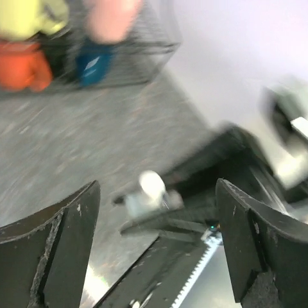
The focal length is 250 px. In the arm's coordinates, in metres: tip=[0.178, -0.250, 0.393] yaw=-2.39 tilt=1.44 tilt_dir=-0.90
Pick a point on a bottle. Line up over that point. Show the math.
Bottle: at (147, 193)
Going straight down, the gripper lands at: (47, 263)
Offset right in the image ~ 0.012 m
Offset up in the image ~ 0.011 m
Image right, in the arm's axes = (cos(yaw), sin(yaw)) = (cos(-2.39), sin(-2.39)) = (-0.731, -0.683)
Image up, in the arm's axes = (-sin(yaw), cos(yaw)) = (0.683, -0.731)
Move = offset right * image right + offset up * image up = 0.012 * (-0.731, -0.683) + 0.011 * (0.683, -0.731) = (-0.001, -0.016) m
Target = tip + move = (0.178, -0.250) + (-0.001, -0.016) = (0.177, -0.266) m
Length of the move = sqrt((-0.001)**2 + (-0.016)**2) = 0.016 m
Lined up already (within 0.02 m)? 0.016 < 0.02, so yes
